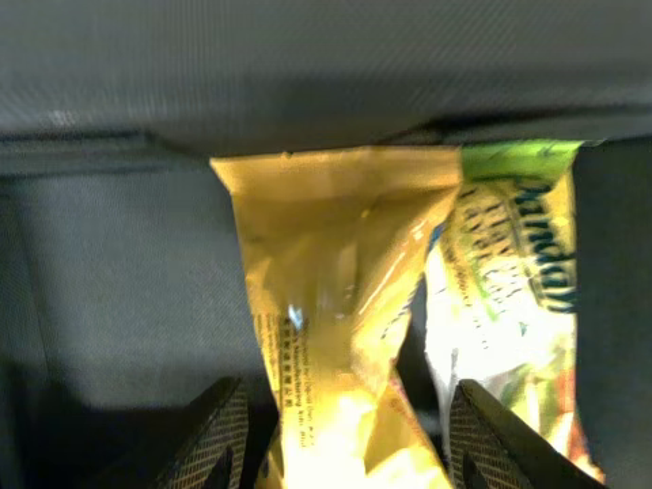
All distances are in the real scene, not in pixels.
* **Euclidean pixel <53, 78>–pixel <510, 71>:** 5.9 cm
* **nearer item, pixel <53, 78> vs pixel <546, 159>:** pixel <53, 78>
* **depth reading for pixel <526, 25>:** 6.2 cm
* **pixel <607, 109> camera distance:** 6.8 cm
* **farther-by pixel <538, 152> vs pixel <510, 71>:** 5.7 cm
